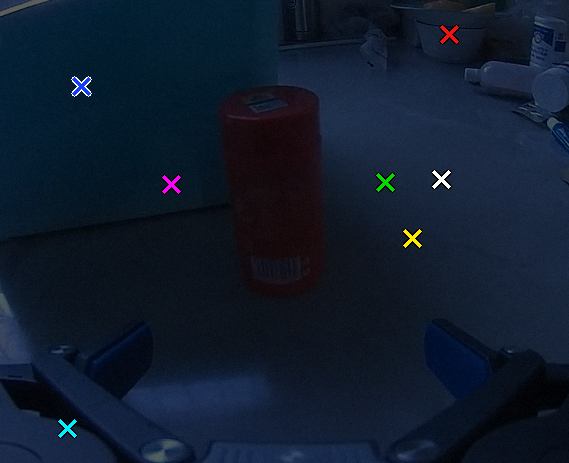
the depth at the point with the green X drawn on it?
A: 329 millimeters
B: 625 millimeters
A
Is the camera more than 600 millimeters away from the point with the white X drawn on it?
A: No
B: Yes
A
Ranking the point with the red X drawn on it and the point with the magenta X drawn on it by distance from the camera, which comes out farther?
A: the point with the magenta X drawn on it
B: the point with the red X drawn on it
B
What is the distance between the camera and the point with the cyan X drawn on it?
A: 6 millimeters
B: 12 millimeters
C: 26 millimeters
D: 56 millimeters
D
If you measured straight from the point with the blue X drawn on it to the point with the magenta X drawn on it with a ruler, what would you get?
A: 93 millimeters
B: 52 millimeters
A
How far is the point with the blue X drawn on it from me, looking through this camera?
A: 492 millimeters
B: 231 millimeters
B
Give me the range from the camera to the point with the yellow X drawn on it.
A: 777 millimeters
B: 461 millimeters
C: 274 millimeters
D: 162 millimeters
C
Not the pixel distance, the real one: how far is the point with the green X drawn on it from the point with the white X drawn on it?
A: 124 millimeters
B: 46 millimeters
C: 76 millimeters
B
